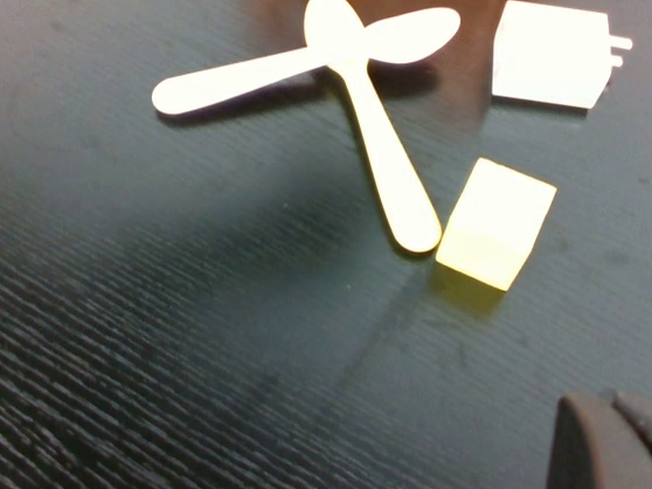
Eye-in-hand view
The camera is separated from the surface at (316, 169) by 14 in.
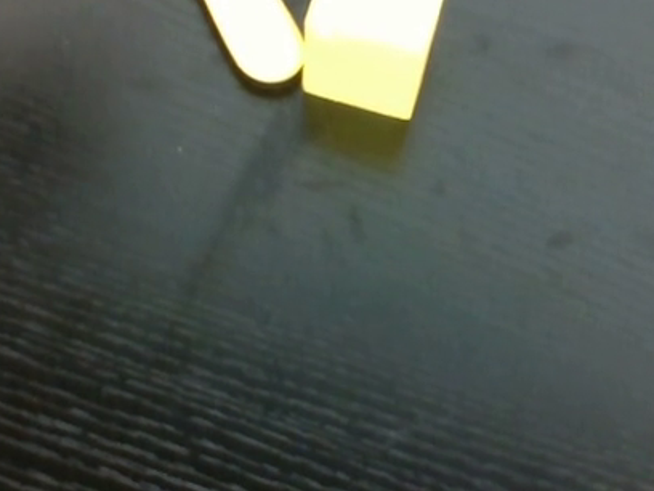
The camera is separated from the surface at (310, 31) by 11 in.
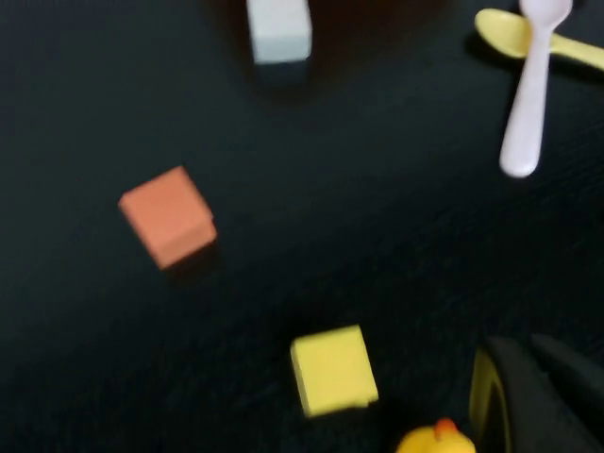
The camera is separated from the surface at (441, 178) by 15 in.
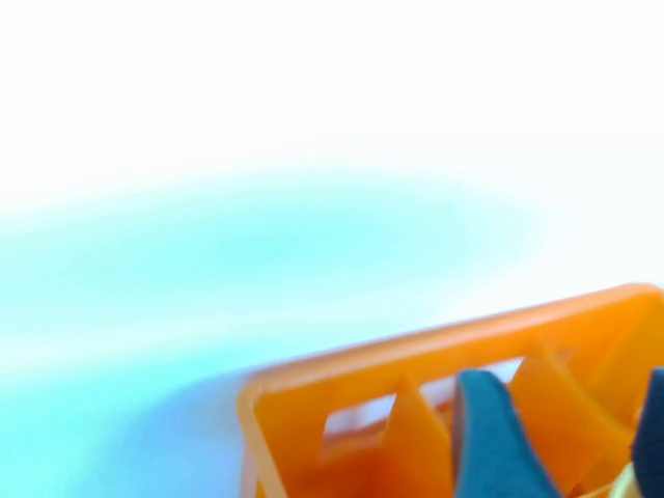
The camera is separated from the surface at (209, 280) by 9 in.
